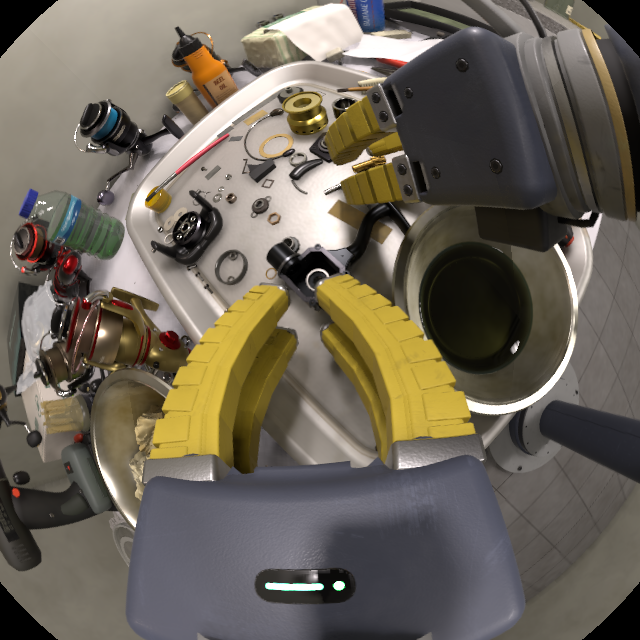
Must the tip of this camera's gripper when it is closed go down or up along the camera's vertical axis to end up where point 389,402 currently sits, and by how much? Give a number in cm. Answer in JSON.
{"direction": "down", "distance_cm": 2.8}

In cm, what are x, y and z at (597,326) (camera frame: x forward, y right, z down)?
(68.2, 138.5, 3.2)

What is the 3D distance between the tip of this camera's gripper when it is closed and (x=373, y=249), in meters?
0.080

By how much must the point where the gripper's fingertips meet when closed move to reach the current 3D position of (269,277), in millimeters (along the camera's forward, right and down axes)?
(50, -32, -31)

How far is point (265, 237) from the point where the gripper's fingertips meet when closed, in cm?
9.6

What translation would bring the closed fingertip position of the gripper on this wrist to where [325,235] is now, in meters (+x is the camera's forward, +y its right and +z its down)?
(0.045, 0.013, -0.065)

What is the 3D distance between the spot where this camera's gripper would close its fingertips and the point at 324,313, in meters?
0.040

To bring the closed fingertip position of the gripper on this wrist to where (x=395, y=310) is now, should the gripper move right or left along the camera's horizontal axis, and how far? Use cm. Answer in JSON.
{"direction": "right", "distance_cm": 4.0}

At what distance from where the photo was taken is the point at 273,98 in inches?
9.00

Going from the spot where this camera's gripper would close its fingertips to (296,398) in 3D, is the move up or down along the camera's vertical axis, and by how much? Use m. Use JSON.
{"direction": "down", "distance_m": 0.062}

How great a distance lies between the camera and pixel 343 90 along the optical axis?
0.575 ft

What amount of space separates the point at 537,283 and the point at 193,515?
224 millimetres

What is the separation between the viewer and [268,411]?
0.535 ft

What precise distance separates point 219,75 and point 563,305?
17.02 inches

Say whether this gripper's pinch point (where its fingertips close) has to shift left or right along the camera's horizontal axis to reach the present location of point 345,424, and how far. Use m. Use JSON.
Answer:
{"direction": "right", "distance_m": 0.027}

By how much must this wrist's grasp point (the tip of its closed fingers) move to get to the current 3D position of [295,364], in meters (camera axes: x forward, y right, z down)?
(0.038, -0.010, 0.036)

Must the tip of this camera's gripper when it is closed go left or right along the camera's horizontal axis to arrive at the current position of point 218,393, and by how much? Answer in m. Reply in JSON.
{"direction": "left", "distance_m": 0.026}

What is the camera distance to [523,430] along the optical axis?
0.625m

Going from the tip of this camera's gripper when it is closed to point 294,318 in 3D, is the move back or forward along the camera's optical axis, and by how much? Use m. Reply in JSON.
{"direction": "forward", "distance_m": 0.042}

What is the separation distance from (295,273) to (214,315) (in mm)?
80
